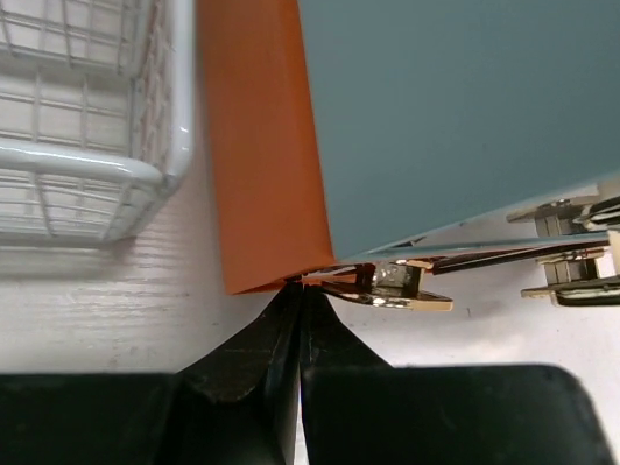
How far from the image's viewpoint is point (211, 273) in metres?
0.15

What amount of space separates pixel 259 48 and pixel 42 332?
9.7cm

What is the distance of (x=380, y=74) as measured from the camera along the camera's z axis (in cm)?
7.0

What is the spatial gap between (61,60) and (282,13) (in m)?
0.09

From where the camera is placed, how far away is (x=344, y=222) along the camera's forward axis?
80mm

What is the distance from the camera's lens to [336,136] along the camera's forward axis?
0.08 meters

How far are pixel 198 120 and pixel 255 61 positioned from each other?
5.7 centimetres

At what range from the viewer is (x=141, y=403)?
0.03 meters

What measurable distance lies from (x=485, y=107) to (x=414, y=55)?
1.5cm

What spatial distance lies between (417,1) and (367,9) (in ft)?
0.04

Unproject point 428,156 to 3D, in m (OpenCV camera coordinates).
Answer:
(0.016, -0.010, 0.063)

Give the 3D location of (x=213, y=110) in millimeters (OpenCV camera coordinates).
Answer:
(-29, -37, 140)

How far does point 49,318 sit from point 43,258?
0.02 meters

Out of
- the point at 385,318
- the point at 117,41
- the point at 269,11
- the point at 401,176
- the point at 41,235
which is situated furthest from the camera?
the point at 385,318

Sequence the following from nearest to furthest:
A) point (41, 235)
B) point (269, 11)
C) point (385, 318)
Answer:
point (269, 11) < point (41, 235) < point (385, 318)

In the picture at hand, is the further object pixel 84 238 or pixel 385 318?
pixel 385 318

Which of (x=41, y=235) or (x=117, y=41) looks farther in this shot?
(x=117, y=41)

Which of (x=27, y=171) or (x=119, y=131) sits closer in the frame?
(x=27, y=171)

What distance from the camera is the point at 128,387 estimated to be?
0.03 m

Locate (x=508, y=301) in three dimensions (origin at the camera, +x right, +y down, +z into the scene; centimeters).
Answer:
(9.1, 3.1, 20.5)

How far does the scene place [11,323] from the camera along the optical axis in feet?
0.41

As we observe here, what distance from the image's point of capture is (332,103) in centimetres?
8.1

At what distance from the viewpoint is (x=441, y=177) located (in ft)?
0.20
